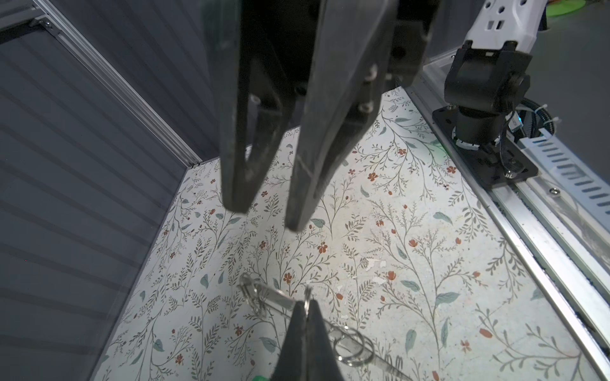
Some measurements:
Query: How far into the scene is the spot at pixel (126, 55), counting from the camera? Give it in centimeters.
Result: 55.4
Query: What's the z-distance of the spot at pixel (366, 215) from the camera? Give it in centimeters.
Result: 37.6
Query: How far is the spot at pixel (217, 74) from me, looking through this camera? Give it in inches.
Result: 3.2
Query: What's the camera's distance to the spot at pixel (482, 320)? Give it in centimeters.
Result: 24.4
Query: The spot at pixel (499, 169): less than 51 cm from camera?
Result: Yep
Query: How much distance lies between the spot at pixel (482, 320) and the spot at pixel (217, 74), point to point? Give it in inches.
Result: 13.3
